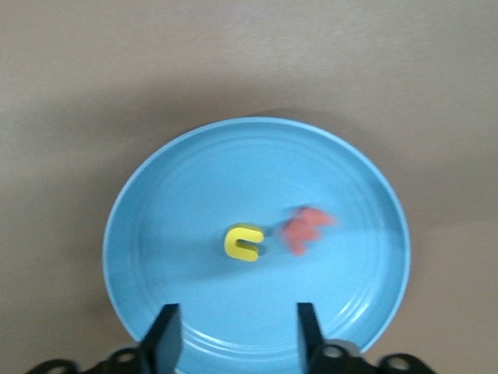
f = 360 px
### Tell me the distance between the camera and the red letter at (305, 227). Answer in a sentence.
The red letter at (305, 227) is at a depth of 0.241 m.

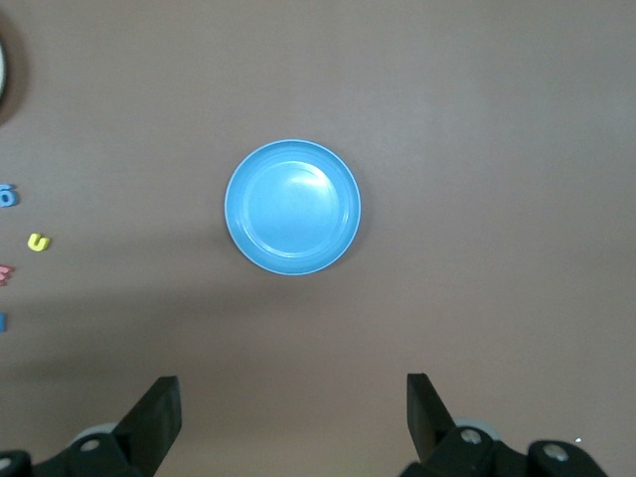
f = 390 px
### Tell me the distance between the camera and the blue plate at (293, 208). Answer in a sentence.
The blue plate at (293, 208) is at a depth of 0.577 m.

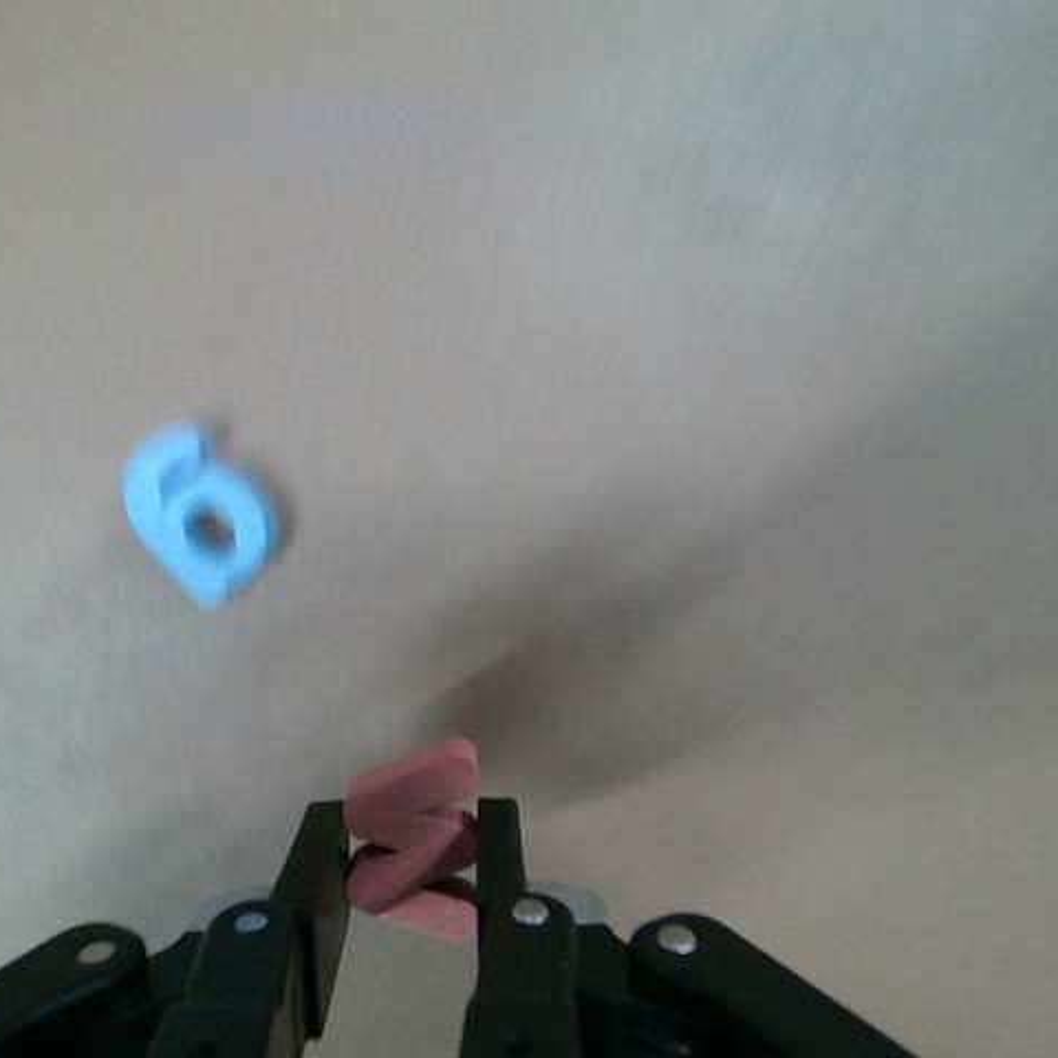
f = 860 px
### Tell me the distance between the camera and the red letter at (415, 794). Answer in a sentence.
The red letter at (415, 794) is at a depth of 0.142 m.

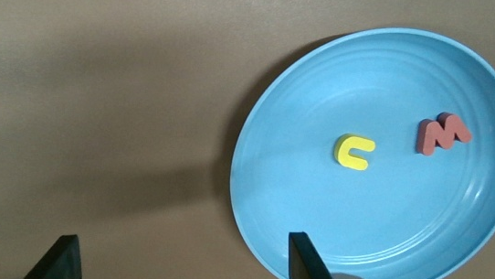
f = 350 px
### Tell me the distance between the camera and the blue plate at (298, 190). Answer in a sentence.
The blue plate at (298, 190) is at a depth of 0.255 m.

